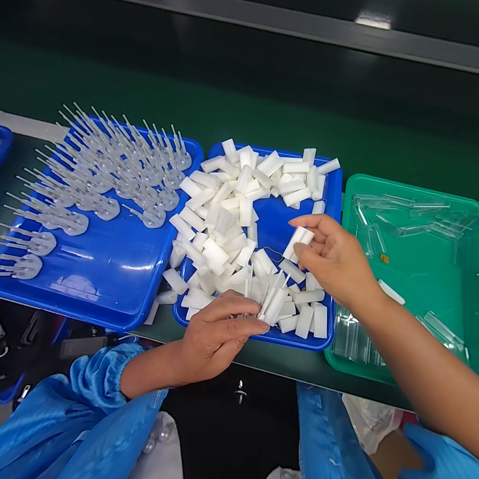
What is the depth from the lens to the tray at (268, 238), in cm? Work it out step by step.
Edge pixels: (289, 151), (253, 338)
True span across the view ≈ 32.3 cm
Span in the image = √((289 - 253)² + (338 - 151)²) = 190 px
Focal length ≈ 200 px
Distance = focal length × true span / span in the image = 200 × 32.3 / 190 = 34.0 cm
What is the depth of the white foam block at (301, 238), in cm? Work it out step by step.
Edge pixels: (307, 229), (289, 260)
True span across the view ≈ 4.7 cm
Span in the image = √((307 - 289)² + (260 - 229)²) = 36 px
Distance = focal length × true span / span in the image = 200 × 4.7 / 36 = 26.1 cm
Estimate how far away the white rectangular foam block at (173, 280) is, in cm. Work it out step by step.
Edge pixels: (166, 270), (184, 292)
True span across the view ≈ 4.5 cm
Span in the image = √((184 - 166)² + (292 - 270)²) = 28 px
Distance = focal length × true span / span in the image = 200 × 4.5 / 28 = 32.1 cm
